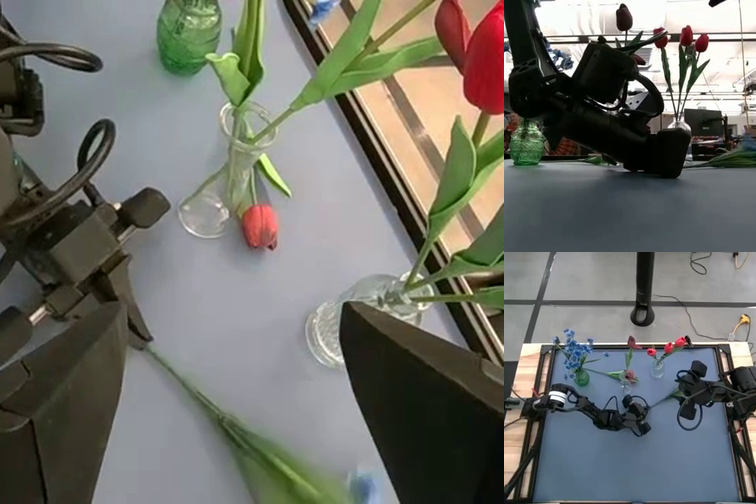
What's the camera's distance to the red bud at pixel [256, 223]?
44.6 cm

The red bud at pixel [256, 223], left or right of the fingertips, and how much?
Right by 4.1 cm

